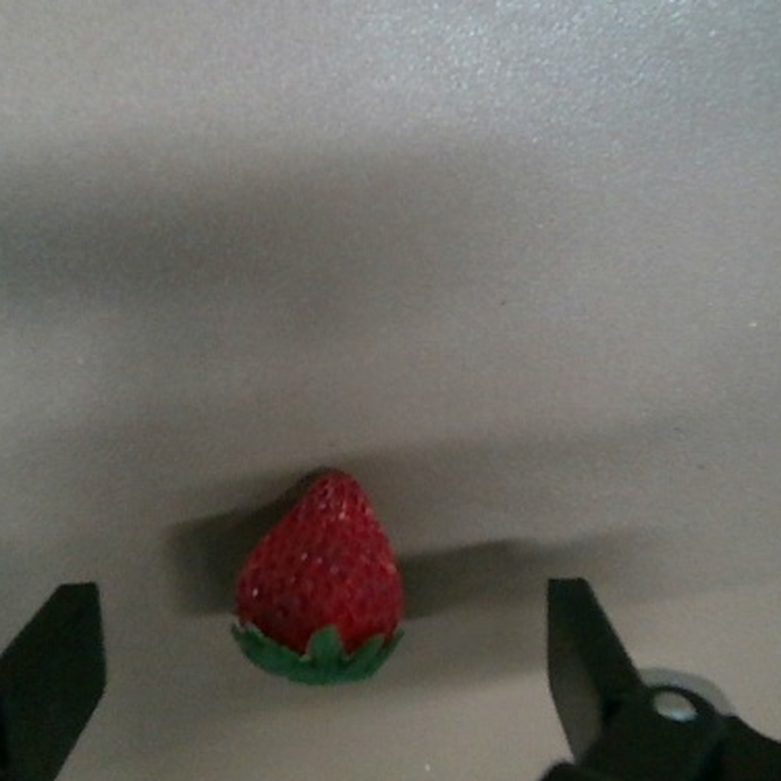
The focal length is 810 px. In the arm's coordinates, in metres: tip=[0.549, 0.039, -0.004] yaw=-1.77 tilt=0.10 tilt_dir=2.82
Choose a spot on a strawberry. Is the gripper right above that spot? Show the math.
Strawberry: pixel (320, 580)
Spot straight below the gripper: (325, 601)
Error right in the image ≈ 0.001 m
Error up in the image ≈ 0.019 m
Image right, in the arm's axes = (cos(yaw), sin(yaw)) = (cos(-1.77), sin(-1.77)) = (-0.198, -0.980)
Image up, in the arm's axes = (-sin(yaw), cos(yaw)) = (0.980, -0.198)
Move = error right × image right + error up × image up = 0.001 × (-0.198, -0.980) + 0.019 × (0.980, -0.198) = (0.018, -0.005) m
New position = tip + move = (0.549, 0.039) + (0.018, -0.005) = (0.567, 0.034) m
Distance to move = √(0.018² + (-0.005)²) = 0.019 m
Lined up (within 0.02 m)? 0.019 < 0.02, so yes
